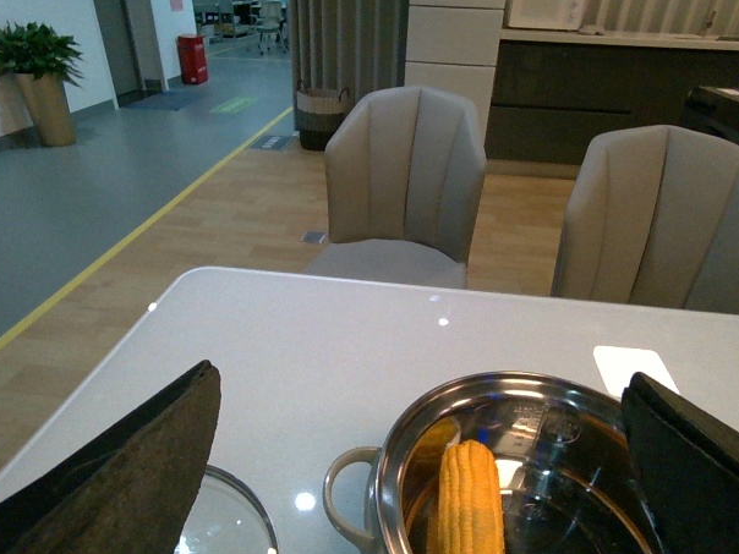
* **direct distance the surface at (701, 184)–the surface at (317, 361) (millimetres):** 972
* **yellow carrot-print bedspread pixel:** not found
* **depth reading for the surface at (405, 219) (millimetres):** 1595
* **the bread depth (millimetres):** not in the image
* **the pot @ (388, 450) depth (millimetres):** 347
